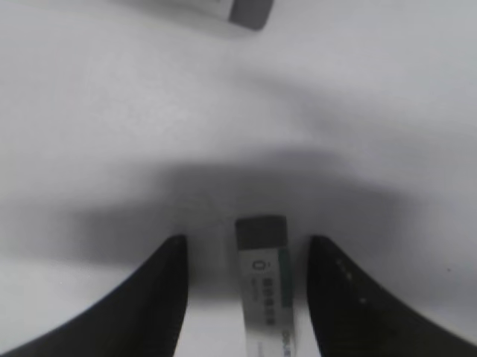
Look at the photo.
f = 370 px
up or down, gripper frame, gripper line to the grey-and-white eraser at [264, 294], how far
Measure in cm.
down 0.6 cm
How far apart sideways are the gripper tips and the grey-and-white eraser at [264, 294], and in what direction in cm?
right 0.6 cm
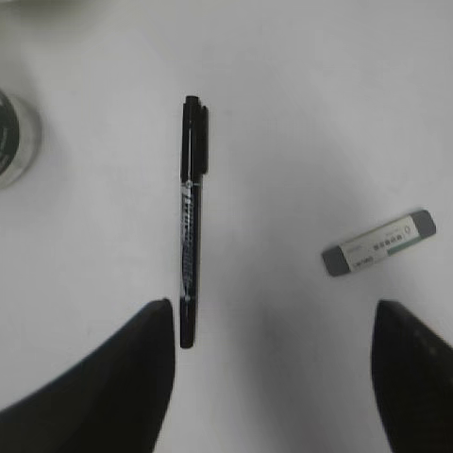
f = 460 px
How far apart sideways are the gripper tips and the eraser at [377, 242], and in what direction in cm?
right 6.2 cm
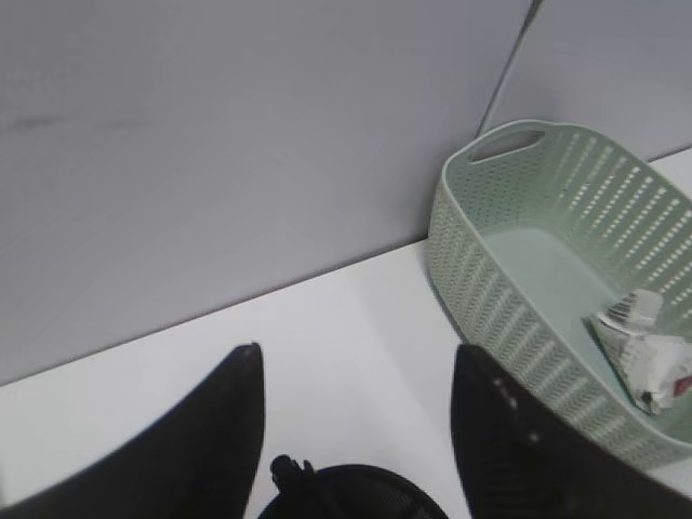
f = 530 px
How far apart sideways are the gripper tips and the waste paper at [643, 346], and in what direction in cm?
right 18.1 cm
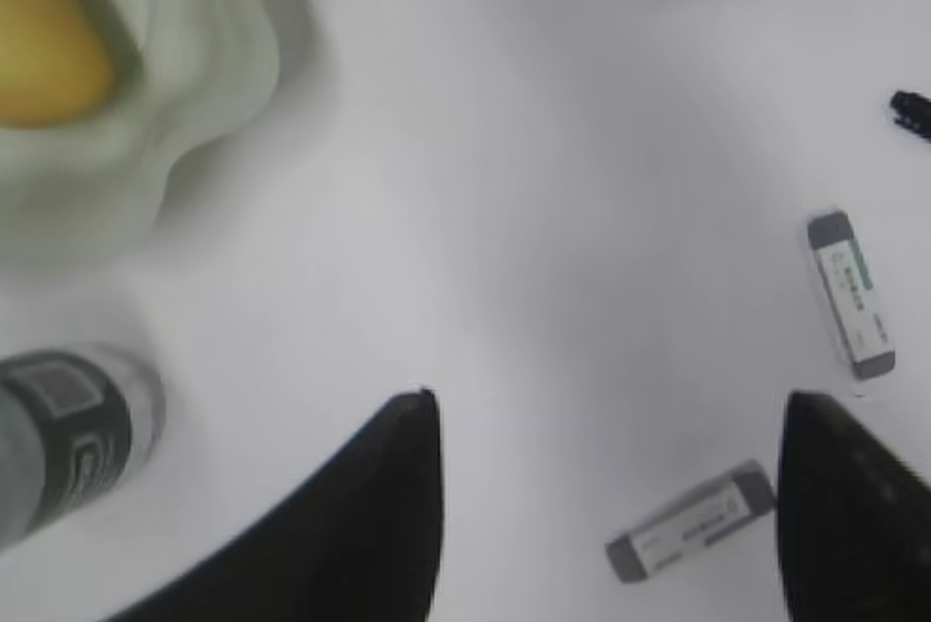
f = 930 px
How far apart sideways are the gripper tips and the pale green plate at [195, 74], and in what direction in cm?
left 14.0 cm
